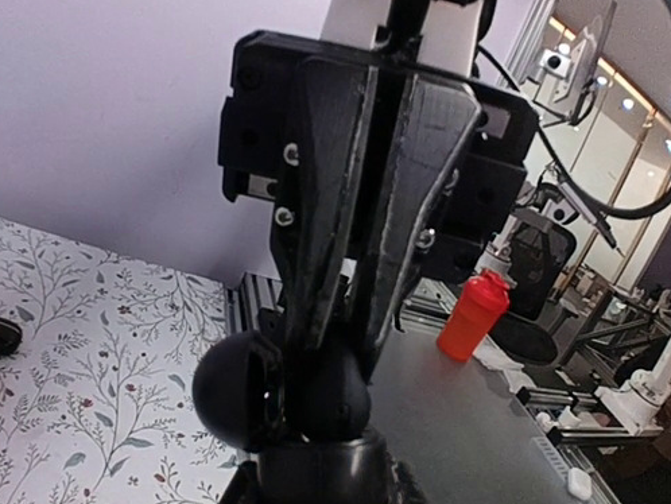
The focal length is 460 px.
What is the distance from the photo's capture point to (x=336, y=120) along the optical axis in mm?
106

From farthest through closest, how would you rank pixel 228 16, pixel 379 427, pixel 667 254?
1. pixel 667 254
2. pixel 228 16
3. pixel 379 427

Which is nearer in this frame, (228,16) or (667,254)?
(228,16)

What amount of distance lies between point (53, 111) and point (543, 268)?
237.4 centimetres

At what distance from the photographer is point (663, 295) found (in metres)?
2.82

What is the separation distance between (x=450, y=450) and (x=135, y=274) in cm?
51.8

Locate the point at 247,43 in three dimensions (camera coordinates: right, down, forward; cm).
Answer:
(-2.7, -6.3, 12.8)

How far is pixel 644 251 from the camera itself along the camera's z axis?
12.082ft

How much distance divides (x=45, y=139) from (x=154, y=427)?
489 millimetres

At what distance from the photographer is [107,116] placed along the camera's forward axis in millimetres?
620

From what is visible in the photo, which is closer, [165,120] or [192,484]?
[192,484]

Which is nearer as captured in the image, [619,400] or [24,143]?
[24,143]

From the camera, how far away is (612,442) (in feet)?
2.46

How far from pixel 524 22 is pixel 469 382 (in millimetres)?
646

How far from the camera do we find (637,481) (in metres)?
0.70

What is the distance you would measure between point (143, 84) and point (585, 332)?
357.6cm

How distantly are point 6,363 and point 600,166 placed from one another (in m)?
4.93

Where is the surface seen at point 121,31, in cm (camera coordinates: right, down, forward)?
(-31.2, -32.4, 57.1)

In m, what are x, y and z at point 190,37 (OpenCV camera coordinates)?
(-0.211, -0.315, 0.601)

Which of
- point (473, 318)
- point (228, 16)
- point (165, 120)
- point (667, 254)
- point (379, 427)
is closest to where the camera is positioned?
point (379, 427)

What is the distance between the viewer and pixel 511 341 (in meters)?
2.10

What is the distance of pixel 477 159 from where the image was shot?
14.1cm

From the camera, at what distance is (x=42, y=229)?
666mm
